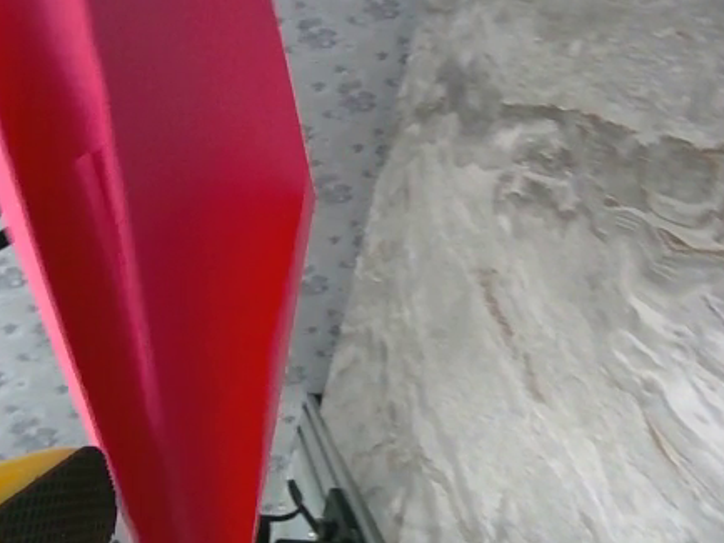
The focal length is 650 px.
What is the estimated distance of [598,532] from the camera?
27.9 centimetres

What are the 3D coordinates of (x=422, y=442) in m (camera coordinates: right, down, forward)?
(0.044, 0.122, 0.472)

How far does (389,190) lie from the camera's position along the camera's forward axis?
67.4cm

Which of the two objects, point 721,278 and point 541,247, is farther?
point 541,247

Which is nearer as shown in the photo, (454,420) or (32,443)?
(454,420)

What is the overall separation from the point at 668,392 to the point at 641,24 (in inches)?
7.28

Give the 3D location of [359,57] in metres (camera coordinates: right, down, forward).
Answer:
(-0.003, -0.257, 0.769)

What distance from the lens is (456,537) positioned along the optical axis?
0.399 metres

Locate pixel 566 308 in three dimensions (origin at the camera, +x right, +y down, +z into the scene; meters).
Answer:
(0.106, 0.019, 0.332)

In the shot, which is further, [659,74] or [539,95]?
[539,95]

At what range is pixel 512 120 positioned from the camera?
0.431 meters

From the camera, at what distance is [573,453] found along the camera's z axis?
0.305 meters

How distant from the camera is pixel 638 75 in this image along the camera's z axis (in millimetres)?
307

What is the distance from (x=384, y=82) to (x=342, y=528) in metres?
0.498

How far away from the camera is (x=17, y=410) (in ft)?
2.411

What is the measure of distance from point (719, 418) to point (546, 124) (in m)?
0.216

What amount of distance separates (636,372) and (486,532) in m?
0.146

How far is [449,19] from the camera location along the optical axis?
0.601 metres

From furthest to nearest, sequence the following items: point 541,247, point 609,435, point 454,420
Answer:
point 454,420
point 541,247
point 609,435

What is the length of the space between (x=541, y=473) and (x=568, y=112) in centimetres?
20.0

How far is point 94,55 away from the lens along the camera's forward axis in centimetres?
10.3

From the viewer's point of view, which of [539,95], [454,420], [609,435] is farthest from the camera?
[454,420]

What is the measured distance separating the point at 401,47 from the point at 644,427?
0.620m
